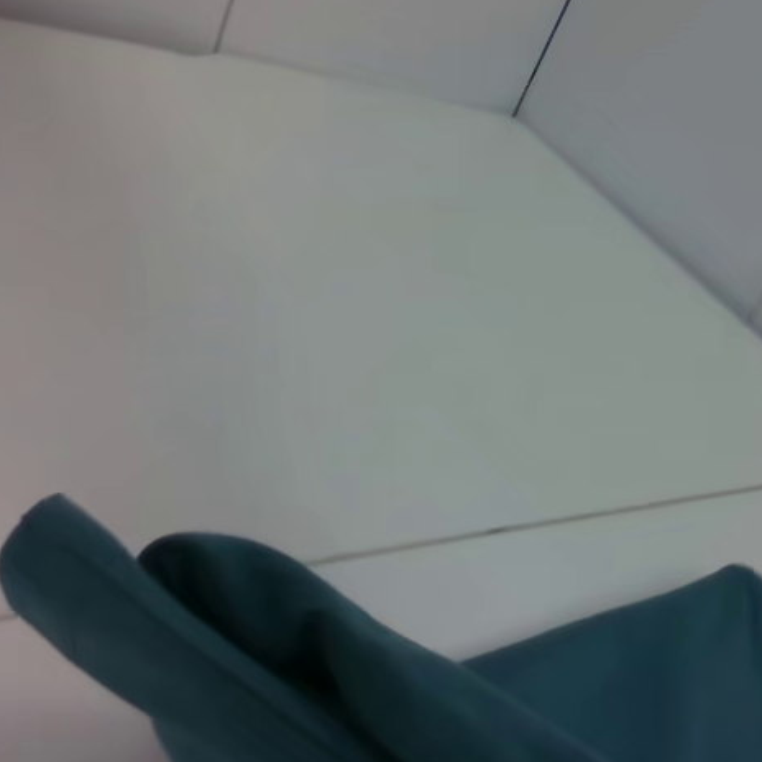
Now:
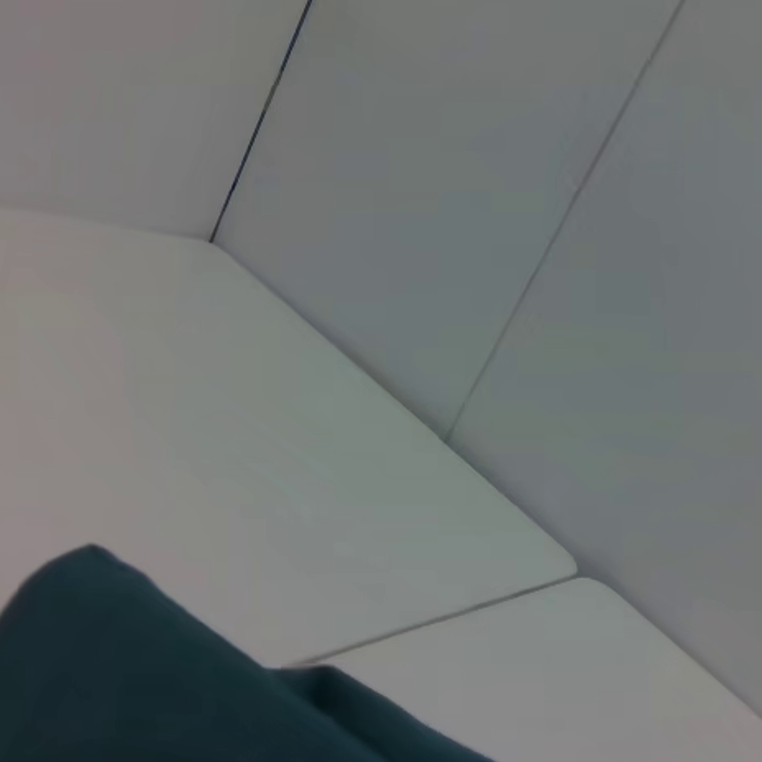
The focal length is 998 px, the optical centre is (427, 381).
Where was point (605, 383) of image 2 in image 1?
out of view
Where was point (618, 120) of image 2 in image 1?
out of view
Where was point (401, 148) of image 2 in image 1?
[723, 14]
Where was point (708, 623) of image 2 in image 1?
out of view
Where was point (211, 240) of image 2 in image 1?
[513, 115]
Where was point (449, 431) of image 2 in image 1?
[751, 312]
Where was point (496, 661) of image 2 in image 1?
out of view
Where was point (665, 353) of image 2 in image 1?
out of view
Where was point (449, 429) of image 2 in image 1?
[751, 310]
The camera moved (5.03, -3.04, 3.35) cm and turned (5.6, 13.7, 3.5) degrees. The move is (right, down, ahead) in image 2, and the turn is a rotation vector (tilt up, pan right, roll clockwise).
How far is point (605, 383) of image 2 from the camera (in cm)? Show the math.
In image 1: out of view, so can't triangulate
Depth: about 87.3 cm
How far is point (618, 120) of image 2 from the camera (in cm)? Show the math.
In image 1: out of view, so can't triangulate
Depth: about 86.4 cm
